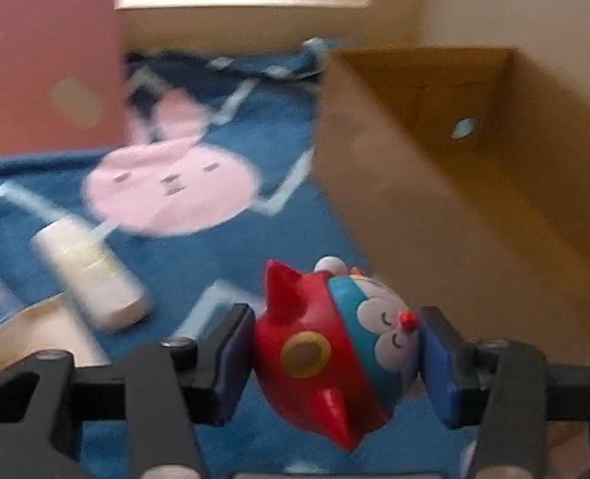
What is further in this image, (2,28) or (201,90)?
(201,90)

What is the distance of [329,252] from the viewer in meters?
0.466

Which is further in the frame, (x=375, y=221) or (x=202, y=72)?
(x=202, y=72)

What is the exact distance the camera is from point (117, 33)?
0.542m

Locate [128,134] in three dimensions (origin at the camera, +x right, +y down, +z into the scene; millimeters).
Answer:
(-164, -99, 536)

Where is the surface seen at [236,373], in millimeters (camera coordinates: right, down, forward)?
(-13, 29, 121)

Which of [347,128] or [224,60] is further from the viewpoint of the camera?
[224,60]

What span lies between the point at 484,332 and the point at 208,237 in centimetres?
23.2

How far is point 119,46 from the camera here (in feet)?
1.779

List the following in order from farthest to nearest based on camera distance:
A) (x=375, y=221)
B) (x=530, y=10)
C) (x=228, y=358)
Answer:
(x=530, y=10)
(x=375, y=221)
(x=228, y=358)

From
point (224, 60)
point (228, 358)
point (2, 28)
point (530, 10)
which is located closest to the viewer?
point (228, 358)

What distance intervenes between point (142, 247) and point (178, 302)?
0.064m

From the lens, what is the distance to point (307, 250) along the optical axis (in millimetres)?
464

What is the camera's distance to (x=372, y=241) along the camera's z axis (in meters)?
0.442

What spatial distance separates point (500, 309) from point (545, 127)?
28.2 centimetres

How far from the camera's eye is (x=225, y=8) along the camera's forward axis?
0.611 metres

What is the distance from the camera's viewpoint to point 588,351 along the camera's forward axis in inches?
9.70

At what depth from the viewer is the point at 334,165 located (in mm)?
487

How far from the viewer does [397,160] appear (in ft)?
1.251

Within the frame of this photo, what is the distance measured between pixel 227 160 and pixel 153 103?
11.9 centimetres

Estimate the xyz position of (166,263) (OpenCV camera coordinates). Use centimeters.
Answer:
(-9.8, 1.9, 42.6)

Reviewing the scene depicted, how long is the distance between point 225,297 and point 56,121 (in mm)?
254

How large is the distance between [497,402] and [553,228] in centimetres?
49.7
